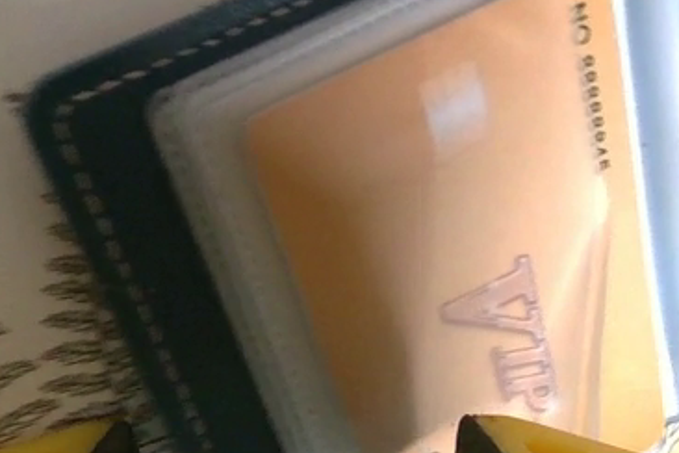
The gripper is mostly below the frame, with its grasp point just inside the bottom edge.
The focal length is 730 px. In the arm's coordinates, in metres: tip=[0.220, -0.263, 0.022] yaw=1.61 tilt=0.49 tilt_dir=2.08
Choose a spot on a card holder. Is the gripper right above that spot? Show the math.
Card holder: pixel (143, 129)
Where the gripper would land: (280, 434)
Offset right in the picture ≈ -0.015 m
Offset up in the picture ≈ 0.043 m
Picture right, in the arm's axes = (cos(yaw), sin(yaw)) = (cos(1.61), sin(1.61)) = (-0.039, 0.999)
Picture up, in the arm's axes = (-sin(yaw), cos(yaw)) = (-0.999, -0.039)
Move = offset right × picture right + offset up × picture up = -0.015 × (-0.039, 0.999) + 0.043 × (-0.999, -0.039) = (-0.042, -0.017) m
Target = tip + move = (0.220, -0.263) + (-0.042, -0.017) = (0.178, -0.280) m
Distance to move = √((-0.042)² + (-0.017)²) = 0.045 m
Lined up (within 0.02 m)? 0.045 ≥ 0.02, so no
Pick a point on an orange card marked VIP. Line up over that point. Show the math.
Orange card marked VIP: pixel (448, 184)
Where the gripper would land: (280, 434)
Offset right in the picture ≈ 0.022 m
Offset up in the picture ≈ 0.033 m
Picture right, in the arm's axes = (cos(yaw), sin(yaw)) = (cos(1.61), sin(1.61)) = (-0.039, 0.999)
Picture up, in the arm's axes = (-sin(yaw), cos(yaw)) = (-0.999, -0.039)
Move = offset right × picture right + offset up × picture up = 0.022 × (-0.039, 0.999) + 0.033 × (-0.999, -0.039) = (-0.034, 0.021) m
Target = tip + move = (0.220, -0.263) + (-0.034, 0.021) = (0.186, -0.242) m
Distance to move = √((-0.034)² + 0.021²) = 0.040 m
Lined up before moving (within 0.02 m)? 0.040 ≥ 0.02, so no
